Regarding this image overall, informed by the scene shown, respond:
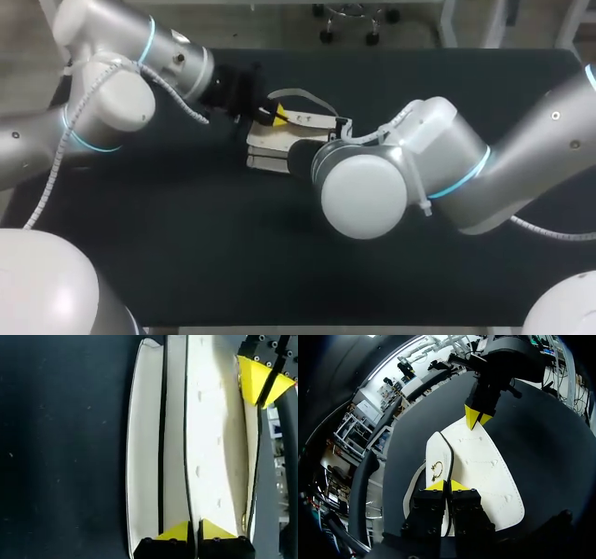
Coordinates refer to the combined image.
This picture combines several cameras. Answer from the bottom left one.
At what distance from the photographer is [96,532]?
11.9 cm

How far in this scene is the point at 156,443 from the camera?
0.131 metres

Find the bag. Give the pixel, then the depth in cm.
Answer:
(209,427), 11.4 cm

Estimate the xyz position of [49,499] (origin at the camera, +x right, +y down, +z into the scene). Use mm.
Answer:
(-67, 32, 104)

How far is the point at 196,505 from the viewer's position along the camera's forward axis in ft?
0.327

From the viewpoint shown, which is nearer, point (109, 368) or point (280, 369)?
point (280, 369)

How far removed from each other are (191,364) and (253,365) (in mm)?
51

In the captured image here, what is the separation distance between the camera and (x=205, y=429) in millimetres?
111

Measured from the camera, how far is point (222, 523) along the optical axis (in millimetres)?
118

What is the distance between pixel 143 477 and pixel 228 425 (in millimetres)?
77

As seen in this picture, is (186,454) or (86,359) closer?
(186,454)

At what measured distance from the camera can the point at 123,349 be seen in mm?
156

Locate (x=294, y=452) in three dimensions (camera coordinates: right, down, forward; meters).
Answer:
(0.709, 0.023, 0.695)

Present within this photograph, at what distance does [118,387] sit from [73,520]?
0.356ft

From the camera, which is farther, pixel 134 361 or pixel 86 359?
pixel 134 361

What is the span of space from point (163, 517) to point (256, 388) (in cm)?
12.2

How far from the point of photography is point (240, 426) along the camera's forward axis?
14.3 cm

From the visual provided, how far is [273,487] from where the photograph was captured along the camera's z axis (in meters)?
0.359
